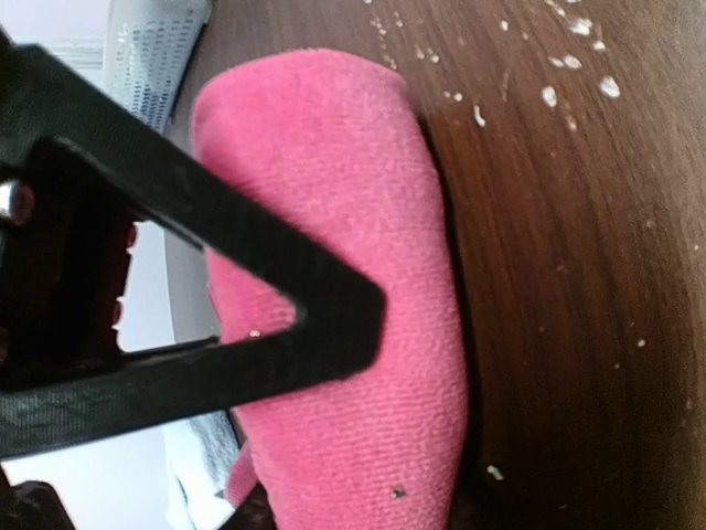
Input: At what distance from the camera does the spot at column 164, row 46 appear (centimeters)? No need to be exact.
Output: Approximately 32 cm.
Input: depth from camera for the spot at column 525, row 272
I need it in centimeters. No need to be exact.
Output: Estimated at 7 cm.
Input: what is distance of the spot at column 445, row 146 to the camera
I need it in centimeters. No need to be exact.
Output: Roughly 9 cm from the viewpoint.
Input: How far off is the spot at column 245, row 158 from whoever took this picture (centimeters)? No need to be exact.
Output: The depth is 6 cm.
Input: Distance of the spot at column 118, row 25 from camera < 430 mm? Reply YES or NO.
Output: YES
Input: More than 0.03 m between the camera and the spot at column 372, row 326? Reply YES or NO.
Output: YES
